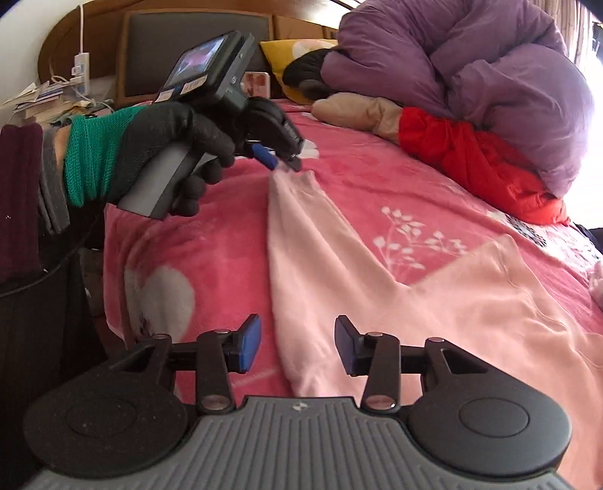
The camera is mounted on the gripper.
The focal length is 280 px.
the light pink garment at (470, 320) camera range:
23.0 centimeters.
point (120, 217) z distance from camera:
31.4 centimeters.
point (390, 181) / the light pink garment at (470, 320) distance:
28.3 centimeters.
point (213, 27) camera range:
70.9 centimeters.
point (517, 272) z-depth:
29.5 centimeters.
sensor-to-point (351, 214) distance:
34.2 centimeters.
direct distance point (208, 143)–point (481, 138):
62.0 centimeters.
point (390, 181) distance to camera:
44.2 centimeters.
